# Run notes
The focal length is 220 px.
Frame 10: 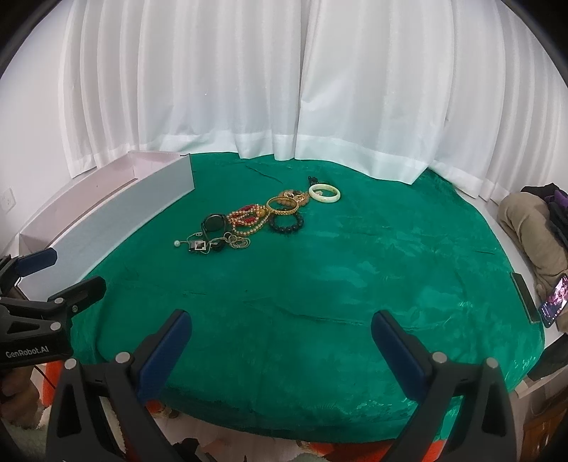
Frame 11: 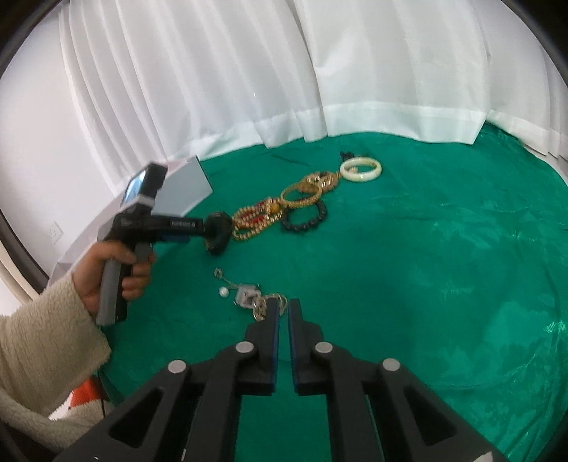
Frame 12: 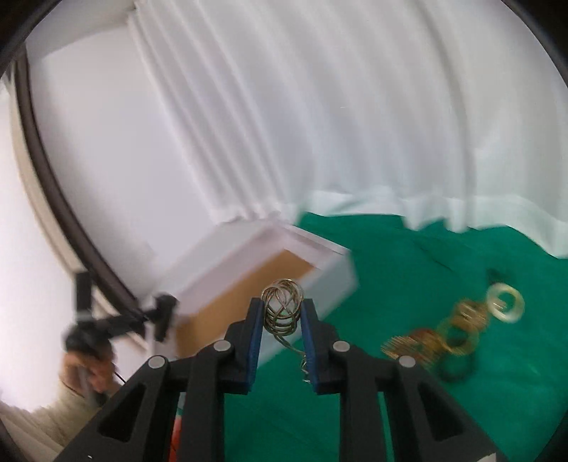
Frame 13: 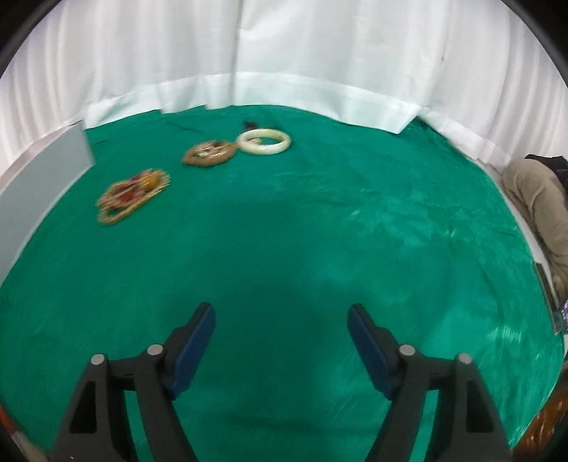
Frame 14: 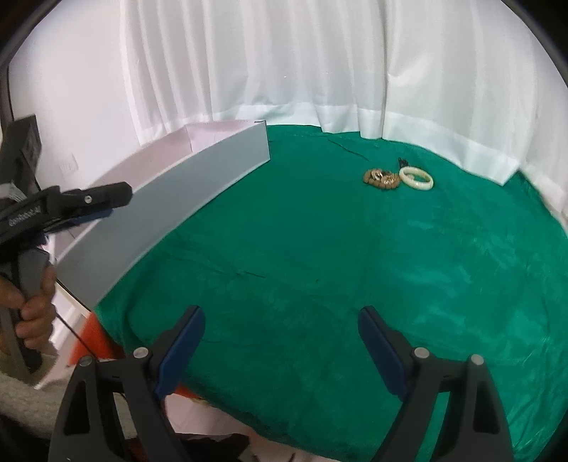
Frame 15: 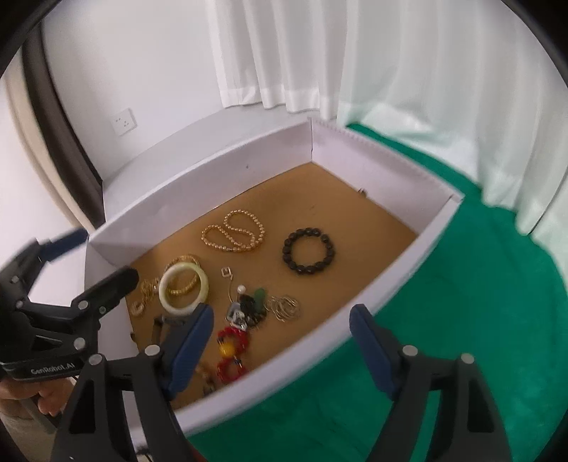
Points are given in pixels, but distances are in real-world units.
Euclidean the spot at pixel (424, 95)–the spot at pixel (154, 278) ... 67.6cm
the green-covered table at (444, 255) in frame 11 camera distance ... 19.1cm
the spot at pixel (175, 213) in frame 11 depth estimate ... 42.5cm
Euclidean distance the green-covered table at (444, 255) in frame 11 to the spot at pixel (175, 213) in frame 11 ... 47.6cm
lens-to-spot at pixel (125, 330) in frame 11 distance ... 24.5cm
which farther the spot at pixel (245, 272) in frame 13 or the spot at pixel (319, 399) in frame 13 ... the spot at pixel (245, 272) in frame 13
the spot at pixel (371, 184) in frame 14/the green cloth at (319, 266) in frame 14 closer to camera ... the green cloth at (319, 266) in frame 14
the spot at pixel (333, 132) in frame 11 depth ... 52.7cm
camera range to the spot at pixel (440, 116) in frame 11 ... 34.0cm
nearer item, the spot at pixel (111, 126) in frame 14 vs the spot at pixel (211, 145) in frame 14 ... the spot at pixel (211, 145) in frame 14
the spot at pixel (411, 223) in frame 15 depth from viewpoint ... 29.9cm
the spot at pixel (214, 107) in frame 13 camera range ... 42.6cm
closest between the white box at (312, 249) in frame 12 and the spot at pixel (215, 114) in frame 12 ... the white box at (312, 249) in frame 12
